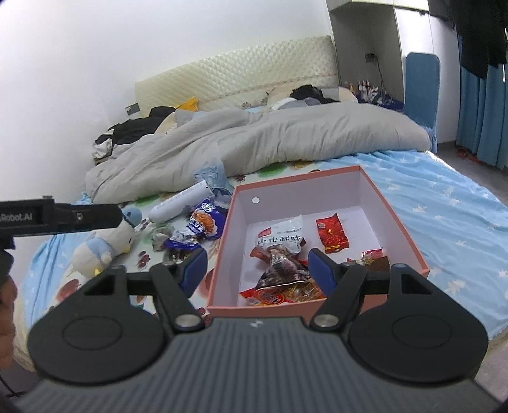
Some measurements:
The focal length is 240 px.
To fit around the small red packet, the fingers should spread 5.6 centimeters.
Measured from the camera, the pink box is 43.2 centimeters away.
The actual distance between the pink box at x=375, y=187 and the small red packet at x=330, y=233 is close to 13.9 centimeters.
